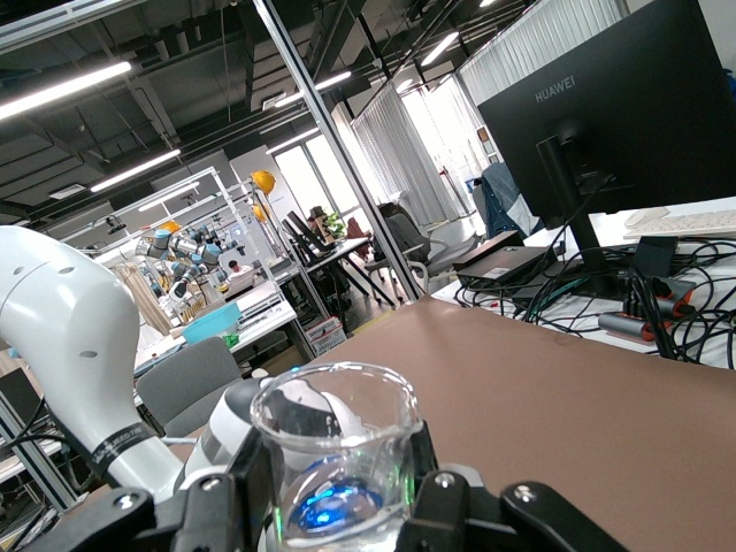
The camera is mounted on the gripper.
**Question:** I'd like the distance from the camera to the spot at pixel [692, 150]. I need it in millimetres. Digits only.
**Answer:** 690

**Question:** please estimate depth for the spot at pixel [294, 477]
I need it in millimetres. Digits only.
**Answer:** 134

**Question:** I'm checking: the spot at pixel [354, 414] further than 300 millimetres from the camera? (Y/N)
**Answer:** N

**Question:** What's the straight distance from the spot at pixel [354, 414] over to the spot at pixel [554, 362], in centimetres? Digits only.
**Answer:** 65.2

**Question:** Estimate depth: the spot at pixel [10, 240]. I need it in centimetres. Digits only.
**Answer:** 49.6

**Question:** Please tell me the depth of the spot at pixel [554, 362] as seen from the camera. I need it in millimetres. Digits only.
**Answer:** 733

